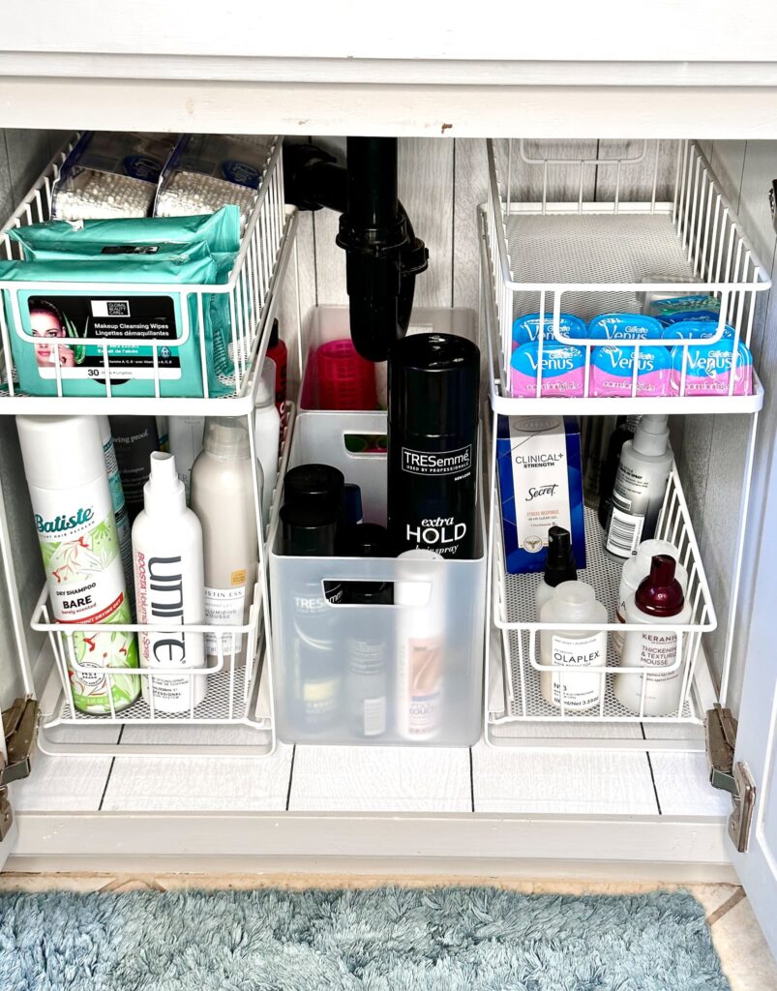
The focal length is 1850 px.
**Question:** If I'm looking through this camera, how far away is the white wire basket near [222, 673]? No need to be exact. Tell me briefly.
**Answer:** The range from the camera to the white wire basket near [222, 673] is 6 ft.

**Question:** Planning a pinch grasp: is the white wire basket near [222, 673] narrower than the 0.4 ft finger gap?
**Answer:** No.

**Question:** distance camera the frosted plastic bin near [373, 642]
No need to be exact. Tell me briefly.
**Answer:** Along the camera's viewing axis, the frosted plastic bin near [373, 642] is 5 ft out.

**Question:** Would a ruler show the white lotion bottle near [169, 589] as wider than 0.3 ft?
**Answer:** No.

